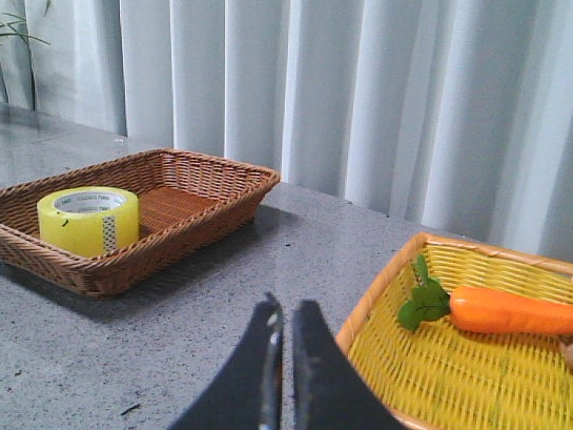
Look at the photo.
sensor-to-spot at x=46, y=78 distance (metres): 1.246
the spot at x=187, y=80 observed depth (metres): 0.956
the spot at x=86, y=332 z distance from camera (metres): 0.479
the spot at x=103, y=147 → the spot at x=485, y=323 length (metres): 0.824
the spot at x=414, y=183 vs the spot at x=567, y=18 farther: spot at x=414, y=183
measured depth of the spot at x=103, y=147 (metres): 1.039
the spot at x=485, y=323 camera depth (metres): 0.470
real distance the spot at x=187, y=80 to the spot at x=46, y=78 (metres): 0.499
